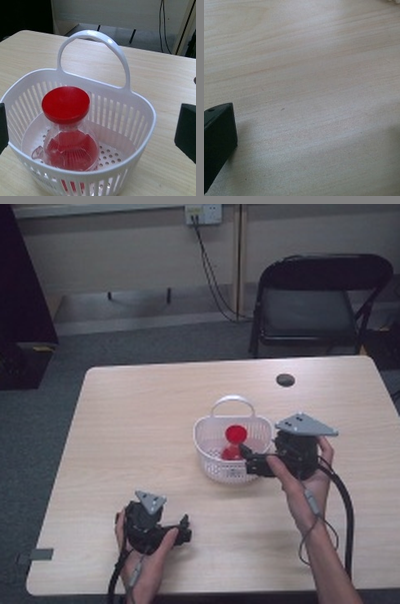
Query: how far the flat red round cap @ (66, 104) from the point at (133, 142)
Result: 110 mm
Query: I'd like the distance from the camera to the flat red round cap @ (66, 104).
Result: 151 mm
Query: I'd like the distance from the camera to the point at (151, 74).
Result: 389 mm
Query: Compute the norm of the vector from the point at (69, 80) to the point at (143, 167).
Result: 148 mm
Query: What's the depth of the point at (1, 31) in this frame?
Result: 1050 mm
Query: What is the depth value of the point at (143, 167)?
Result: 239 mm
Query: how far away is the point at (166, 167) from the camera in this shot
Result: 241 mm
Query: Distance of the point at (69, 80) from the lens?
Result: 223 mm
